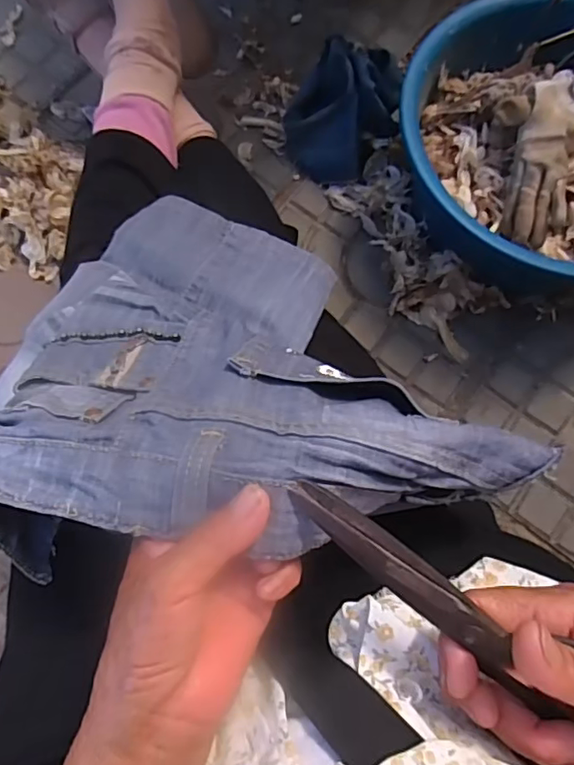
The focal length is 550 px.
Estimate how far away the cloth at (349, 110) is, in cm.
65.2
